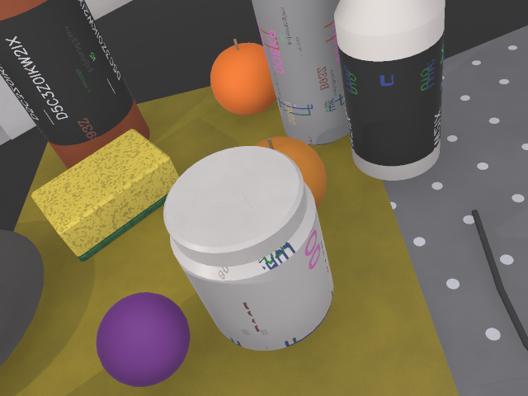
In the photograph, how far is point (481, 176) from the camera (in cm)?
35.2

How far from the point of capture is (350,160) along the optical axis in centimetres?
39.2

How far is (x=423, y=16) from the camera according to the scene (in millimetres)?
280

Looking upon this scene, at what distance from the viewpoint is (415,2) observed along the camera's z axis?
0.28 metres

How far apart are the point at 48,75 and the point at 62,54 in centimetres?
2.0

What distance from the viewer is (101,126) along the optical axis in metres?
0.42

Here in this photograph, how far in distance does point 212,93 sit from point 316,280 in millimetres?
295

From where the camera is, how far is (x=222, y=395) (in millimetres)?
283

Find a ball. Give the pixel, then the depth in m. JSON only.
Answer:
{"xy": [143, 339], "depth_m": 0.264}

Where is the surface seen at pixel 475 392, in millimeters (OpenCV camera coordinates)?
(110, 101, 255)

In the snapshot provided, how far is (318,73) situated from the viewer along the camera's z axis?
35.7cm

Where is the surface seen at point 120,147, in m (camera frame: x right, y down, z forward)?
(-0.121, -0.043, 0.412)

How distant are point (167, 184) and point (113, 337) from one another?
159 mm

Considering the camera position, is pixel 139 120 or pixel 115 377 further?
pixel 139 120

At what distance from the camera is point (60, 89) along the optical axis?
389 mm

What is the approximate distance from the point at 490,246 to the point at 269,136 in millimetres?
206

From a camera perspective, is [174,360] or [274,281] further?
[174,360]

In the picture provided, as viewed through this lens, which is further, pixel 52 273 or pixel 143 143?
pixel 143 143
